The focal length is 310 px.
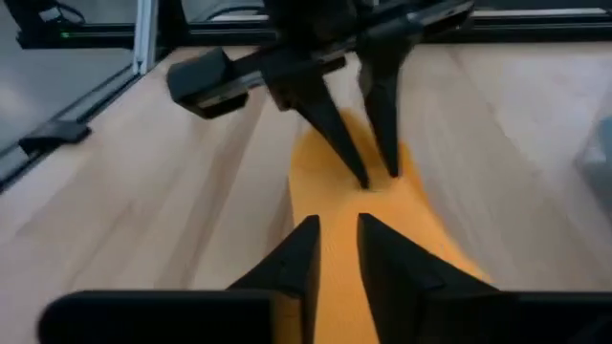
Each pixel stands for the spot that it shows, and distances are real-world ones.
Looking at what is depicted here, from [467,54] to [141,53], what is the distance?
45.5cm

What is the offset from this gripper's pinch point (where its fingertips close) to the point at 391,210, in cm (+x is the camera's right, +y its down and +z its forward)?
(3.7, 0.2, 6.7)

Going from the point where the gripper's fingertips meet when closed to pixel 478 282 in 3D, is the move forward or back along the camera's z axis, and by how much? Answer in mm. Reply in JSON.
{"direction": "back", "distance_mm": 48}

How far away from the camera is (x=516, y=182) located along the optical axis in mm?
230

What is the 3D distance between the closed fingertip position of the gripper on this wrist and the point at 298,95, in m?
0.087

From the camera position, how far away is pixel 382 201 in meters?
0.182

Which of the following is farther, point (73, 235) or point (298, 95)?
point (73, 235)

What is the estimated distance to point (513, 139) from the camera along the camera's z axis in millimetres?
273

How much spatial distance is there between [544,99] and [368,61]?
266 mm

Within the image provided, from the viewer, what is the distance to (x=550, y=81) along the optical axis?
353mm

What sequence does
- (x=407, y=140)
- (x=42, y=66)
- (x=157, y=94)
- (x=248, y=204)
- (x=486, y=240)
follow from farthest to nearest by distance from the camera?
(x=42, y=66) → (x=157, y=94) → (x=407, y=140) → (x=248, y=204) → (x=486, y=240)

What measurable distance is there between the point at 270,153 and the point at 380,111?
0.124m

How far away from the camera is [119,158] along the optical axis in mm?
276

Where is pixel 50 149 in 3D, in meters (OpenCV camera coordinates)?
(-0.246, -0.023, 0.291)

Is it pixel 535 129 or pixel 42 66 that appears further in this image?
pixel 42 66

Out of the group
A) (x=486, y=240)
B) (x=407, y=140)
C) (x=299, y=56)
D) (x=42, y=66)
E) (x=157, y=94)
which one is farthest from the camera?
(x=42, y=66)

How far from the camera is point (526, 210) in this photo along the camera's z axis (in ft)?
0.687

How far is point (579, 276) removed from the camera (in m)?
0.171

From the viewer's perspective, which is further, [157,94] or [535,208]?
[157,94]

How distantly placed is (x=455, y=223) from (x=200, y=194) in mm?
184

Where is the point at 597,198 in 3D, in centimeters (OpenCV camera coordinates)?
(20.3, 1.7, 21.5)

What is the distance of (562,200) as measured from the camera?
0.704 ft

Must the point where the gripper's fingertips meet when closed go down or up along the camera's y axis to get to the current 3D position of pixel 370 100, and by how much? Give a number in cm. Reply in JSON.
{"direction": "up", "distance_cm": 6.0}

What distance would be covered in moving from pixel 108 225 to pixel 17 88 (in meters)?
0.340

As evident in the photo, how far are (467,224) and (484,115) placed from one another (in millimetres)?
153

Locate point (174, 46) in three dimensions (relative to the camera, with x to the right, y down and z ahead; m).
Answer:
(-0.215, -0.206, 0.495)

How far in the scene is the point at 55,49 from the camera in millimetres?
522
